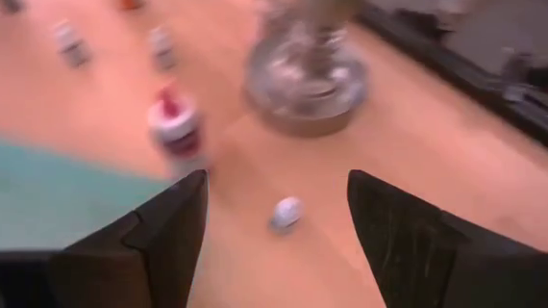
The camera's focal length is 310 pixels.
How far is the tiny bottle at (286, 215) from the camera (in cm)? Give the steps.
True size ≈ 2.0 cm
Opposite edges: (274, 211), (298, 220)
Size in the image = √((298 − 274)² + (220 − 211)²) = 26 px
Distance = focal length × true size / size in the image = 310 × 2.0 / 26 = 23.8 cm
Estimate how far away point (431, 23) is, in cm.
41.6
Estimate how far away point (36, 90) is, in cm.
34.0
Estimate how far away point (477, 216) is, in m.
0.28
